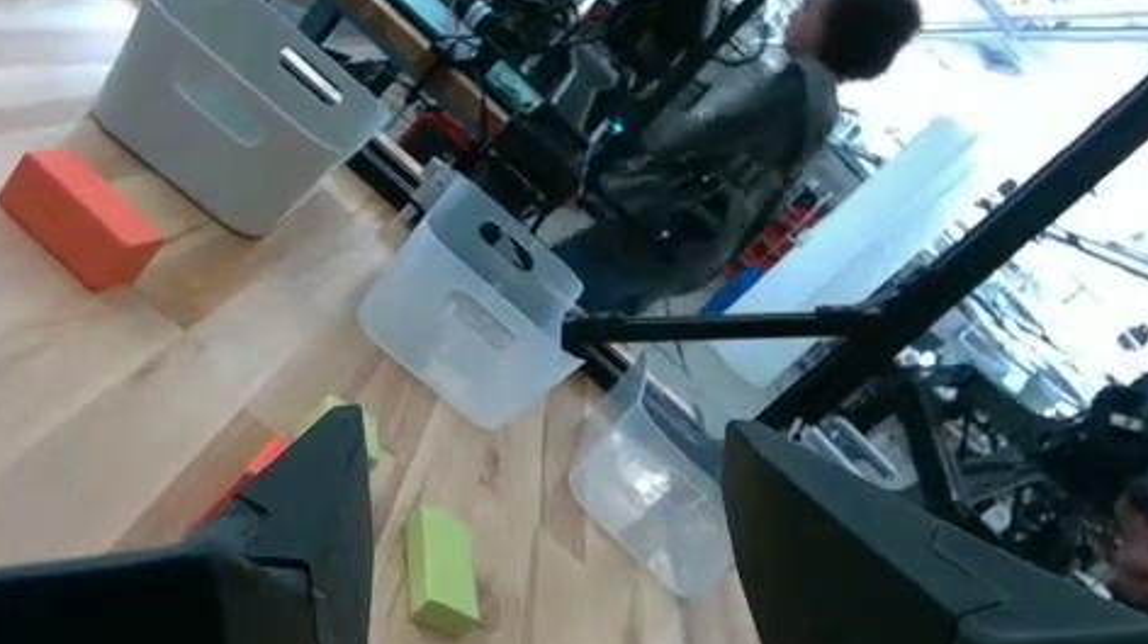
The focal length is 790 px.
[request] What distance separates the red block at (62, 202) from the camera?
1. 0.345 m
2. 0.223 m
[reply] 1. 0.345 m
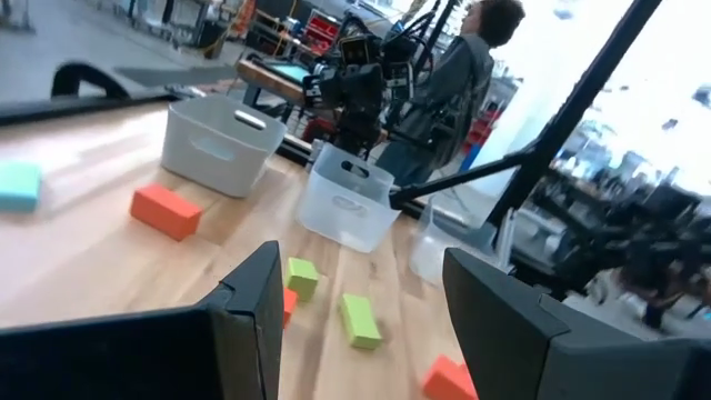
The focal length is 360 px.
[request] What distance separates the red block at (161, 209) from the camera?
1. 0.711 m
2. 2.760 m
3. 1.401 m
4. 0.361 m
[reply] 4. 0.361 m
